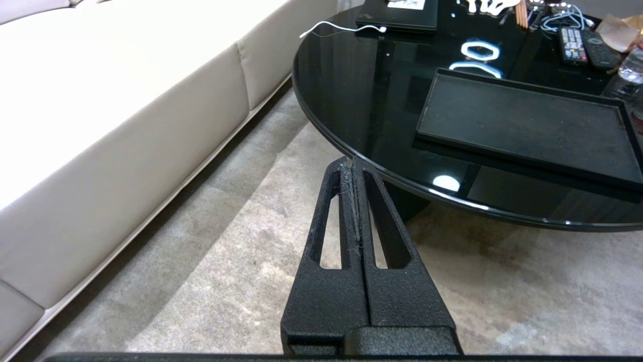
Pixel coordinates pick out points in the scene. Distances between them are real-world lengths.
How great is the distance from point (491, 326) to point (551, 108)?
531 mm

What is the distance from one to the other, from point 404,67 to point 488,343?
698 millimetres

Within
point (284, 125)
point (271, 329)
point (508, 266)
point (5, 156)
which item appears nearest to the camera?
point (5, 156)

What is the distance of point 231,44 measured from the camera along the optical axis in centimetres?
99.1

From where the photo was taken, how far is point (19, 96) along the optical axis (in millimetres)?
770

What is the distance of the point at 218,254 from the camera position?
96.1cm

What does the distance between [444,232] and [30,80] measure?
47.28 inches

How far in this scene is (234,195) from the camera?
111.8 cm

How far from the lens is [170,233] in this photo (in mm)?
1016

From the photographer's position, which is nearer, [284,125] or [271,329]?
[271,329]

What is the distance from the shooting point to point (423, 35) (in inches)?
35.63

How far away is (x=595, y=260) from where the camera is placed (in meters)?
0.926

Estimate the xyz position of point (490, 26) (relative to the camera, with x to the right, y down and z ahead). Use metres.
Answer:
(0.493, -0.475, 0.946)

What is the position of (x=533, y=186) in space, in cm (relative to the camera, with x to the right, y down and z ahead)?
(33.5, -0.4, 51.2)

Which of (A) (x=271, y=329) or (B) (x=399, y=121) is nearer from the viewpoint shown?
(B) (x=399, y=121)

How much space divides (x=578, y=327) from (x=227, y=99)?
116.4 centimetres

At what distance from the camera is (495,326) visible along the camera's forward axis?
2.658 feet

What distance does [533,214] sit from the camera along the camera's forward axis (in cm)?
47.3

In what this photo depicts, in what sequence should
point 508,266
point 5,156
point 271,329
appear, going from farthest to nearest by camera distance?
1. point 508,266
2. point 271,329
3. point 5,156

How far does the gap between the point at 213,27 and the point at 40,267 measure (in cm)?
81.1

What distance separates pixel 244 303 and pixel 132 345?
0.277 metres

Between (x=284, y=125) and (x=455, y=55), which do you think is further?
(x=284, y=125)

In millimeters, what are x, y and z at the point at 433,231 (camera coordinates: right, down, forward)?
(342, 130, 999)
